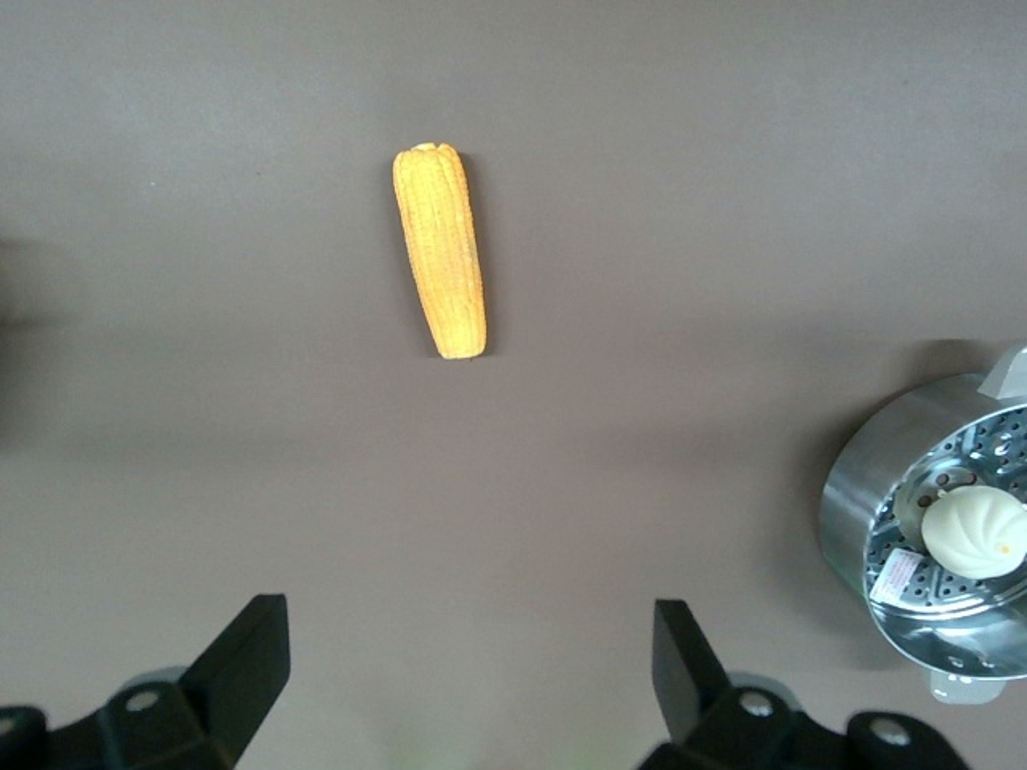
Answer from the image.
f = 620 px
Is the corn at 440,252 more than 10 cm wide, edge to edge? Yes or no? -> no
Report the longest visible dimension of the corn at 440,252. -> 15.5 cm
